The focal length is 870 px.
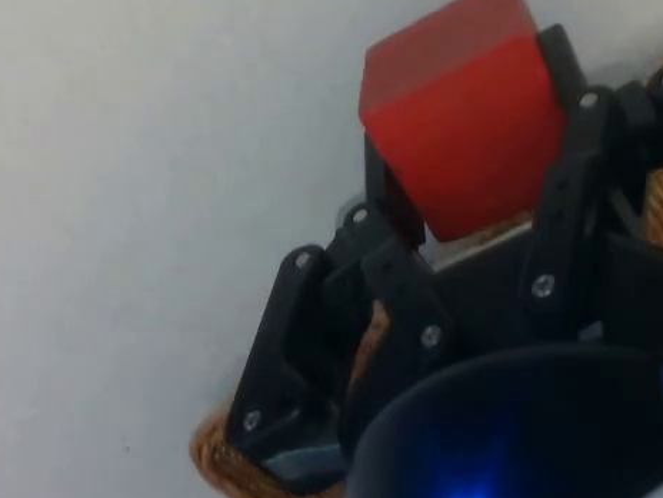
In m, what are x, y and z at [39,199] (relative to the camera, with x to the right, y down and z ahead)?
(-0.158, -0.027, 0.481)

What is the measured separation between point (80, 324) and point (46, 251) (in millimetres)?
55

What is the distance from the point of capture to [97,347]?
54.4 centimetres

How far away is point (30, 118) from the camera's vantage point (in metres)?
0.451

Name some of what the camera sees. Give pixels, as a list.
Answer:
- cube [465,103]

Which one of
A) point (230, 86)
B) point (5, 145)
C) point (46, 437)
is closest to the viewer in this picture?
point (230, 86)

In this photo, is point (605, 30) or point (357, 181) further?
point (357, 181)

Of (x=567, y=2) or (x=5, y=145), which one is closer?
(x=567, y=2)

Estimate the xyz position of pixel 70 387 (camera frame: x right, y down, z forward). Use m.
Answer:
(-0.166, 0.088, 0.568)

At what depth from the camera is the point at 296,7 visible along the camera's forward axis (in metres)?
0.399

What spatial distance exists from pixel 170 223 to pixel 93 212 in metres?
0.042

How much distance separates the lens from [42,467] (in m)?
0.619

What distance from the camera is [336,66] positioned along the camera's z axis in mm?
414

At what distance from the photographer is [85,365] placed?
0.555 metres

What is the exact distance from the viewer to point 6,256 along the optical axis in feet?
1.667

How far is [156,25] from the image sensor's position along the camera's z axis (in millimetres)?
412

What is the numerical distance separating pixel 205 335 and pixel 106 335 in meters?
0.060

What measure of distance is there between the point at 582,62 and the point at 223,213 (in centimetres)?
20.2
